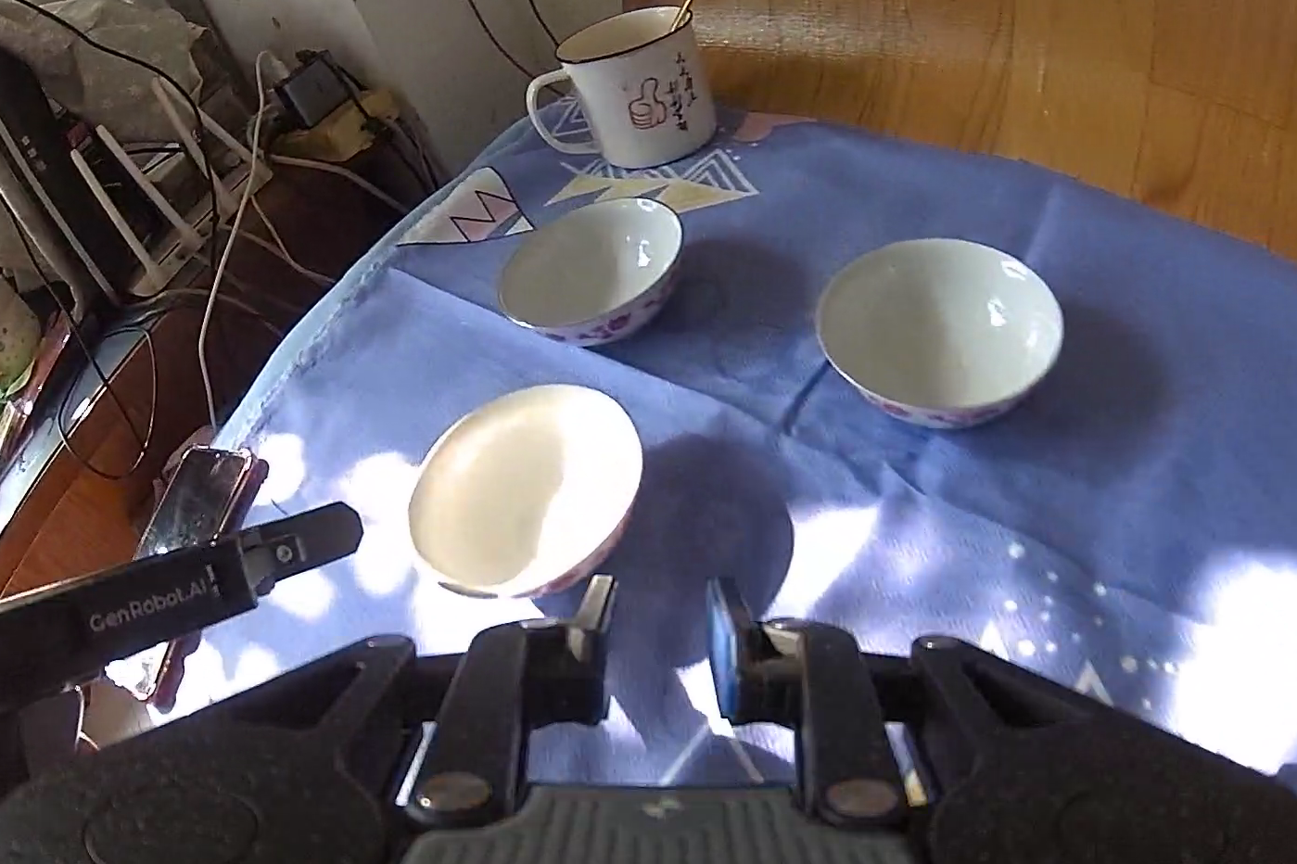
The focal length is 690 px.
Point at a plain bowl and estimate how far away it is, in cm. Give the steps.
Pixel: (591, 276)
Endpoints: (500, 306), (681, 245)
Span in pixels = √((681 − 500)² + (306 − 245)²) = 191 px
Actual span ≈ 8.8 cm
Depth = focal length × actual span ÷ span in pixels = 690 × 8.8 ÷ 191 = 31.8 cm
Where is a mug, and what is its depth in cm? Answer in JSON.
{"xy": [637, 75], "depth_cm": 37.1}
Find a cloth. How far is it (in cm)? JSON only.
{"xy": [1183, 531], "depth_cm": 19.0}
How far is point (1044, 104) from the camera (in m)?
0.33
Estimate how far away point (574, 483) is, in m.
0.25
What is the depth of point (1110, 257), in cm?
27.4
